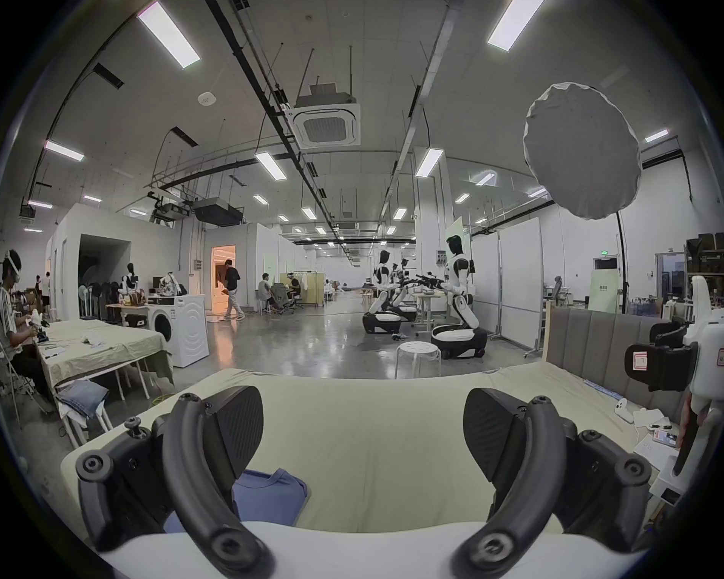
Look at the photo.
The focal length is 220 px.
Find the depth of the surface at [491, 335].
3.19m
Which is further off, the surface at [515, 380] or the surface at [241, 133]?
The surface at [241, 133]
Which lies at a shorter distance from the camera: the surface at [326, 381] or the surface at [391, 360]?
The surface at [326, 381]
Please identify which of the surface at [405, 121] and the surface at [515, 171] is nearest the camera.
The surface at [405, 121]
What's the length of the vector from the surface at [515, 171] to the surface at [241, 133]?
9.42m
